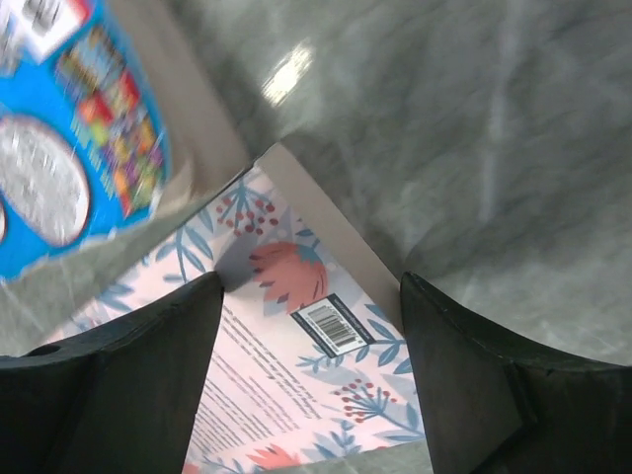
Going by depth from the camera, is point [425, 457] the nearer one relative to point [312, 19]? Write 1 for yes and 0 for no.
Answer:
0
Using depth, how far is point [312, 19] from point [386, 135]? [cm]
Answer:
about 4.1 cm
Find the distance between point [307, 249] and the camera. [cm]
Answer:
about 13.4 cm
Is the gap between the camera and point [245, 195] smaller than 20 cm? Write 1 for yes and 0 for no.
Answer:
1
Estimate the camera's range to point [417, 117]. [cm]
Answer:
about 12.1 cm
